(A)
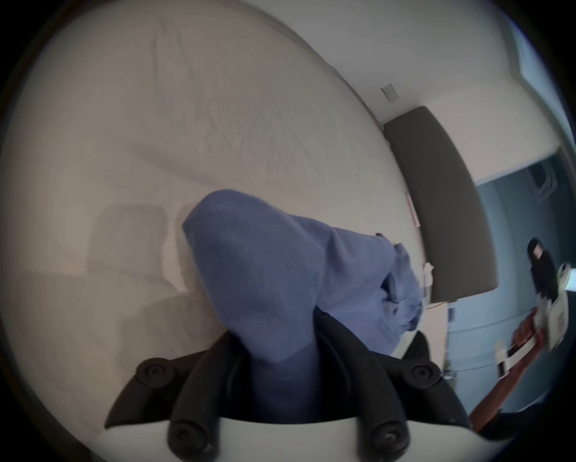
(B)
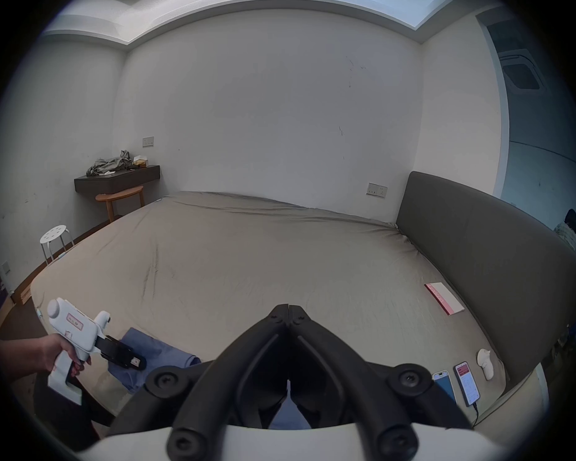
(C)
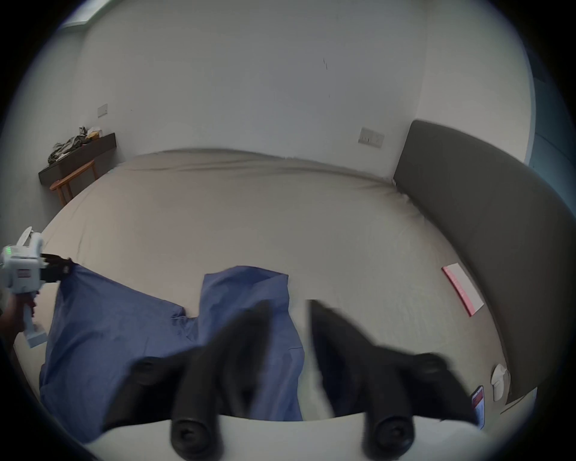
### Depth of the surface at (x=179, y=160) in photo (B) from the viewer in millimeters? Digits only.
1345

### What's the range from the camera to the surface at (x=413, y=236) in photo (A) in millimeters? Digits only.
647

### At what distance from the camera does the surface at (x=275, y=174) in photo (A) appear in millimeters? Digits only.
154

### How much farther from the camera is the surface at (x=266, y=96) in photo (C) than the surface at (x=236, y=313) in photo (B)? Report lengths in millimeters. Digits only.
349

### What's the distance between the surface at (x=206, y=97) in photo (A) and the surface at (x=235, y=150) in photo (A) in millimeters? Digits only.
70

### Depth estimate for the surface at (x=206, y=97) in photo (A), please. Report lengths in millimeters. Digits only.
119

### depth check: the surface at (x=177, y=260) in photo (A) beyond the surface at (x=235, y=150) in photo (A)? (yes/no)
No

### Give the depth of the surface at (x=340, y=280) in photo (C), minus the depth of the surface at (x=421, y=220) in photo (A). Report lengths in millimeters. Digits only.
-547

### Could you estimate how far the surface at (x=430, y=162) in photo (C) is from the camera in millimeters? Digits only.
679

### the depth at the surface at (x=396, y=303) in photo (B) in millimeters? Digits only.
538

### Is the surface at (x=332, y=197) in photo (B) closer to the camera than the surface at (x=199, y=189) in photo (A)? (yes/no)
No

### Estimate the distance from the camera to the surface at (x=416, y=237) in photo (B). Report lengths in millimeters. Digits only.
1038

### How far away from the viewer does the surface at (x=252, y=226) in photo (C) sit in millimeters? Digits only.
456

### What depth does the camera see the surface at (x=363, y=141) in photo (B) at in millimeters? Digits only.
1184

